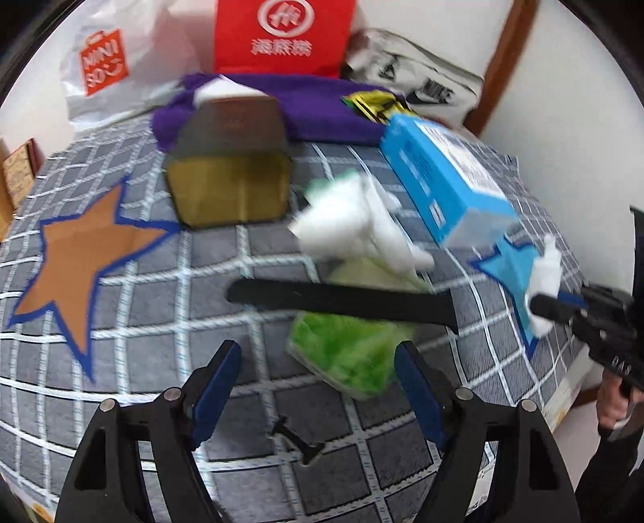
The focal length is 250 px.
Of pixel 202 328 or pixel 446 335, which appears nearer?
pixel 202 328

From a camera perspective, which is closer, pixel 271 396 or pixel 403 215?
pixel 271 396

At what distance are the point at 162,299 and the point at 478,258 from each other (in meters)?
0.266

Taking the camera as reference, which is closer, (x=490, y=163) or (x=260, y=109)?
(x=260, y=109)

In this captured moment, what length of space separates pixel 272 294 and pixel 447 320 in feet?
0.329

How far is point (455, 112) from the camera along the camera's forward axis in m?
0.405

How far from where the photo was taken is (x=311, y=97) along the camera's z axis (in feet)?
1.078

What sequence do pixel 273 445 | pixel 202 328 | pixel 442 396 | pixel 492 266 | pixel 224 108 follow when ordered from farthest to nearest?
pixel 492 266 → pixel 224 108 → pixel 202 328 → pixel 273 445 → pixel 442 396

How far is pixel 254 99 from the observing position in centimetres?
17.0

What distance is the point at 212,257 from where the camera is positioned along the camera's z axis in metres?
0.155

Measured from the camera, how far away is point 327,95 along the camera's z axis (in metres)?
0.341

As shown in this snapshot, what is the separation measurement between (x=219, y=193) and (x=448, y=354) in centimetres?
18.8

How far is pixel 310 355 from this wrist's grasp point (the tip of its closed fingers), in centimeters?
1.6

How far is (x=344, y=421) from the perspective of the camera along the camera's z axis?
0.118m

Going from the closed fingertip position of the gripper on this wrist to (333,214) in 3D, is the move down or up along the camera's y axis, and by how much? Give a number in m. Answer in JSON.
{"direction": "up", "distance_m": 0.065}

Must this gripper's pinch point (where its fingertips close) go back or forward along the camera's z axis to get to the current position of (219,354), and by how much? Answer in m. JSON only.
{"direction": "back", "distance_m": 0.036}

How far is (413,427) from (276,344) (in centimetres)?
9.6

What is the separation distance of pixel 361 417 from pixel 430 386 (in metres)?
0.062

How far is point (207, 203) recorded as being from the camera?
14.9 centimetres

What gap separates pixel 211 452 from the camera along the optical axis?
95 millimetres

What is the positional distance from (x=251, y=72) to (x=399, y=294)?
43.1cm

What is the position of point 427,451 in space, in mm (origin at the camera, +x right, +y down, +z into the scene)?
(66, 104, 113)

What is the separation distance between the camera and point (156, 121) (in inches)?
6.80

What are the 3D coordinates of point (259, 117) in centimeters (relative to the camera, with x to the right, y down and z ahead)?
(-4.3, -11.8, 14.9)

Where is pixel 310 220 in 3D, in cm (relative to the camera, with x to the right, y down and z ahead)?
(-0.4, -2.8, 11.3)

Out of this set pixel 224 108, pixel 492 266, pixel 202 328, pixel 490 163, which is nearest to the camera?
pixel 202 328

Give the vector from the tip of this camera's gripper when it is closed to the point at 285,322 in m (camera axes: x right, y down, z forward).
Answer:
(-0.018, -0.010, 0.010)
